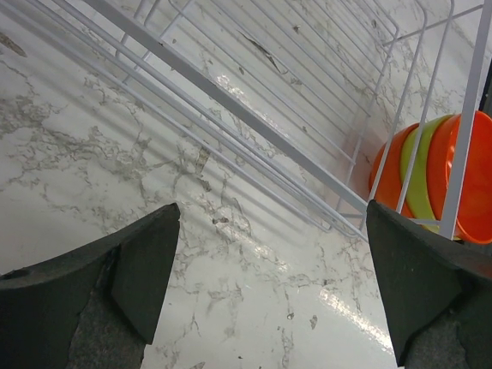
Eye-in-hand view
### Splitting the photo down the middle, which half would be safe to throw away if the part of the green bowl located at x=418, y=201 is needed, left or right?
Left.

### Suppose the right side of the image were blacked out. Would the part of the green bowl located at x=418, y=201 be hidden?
Yes.

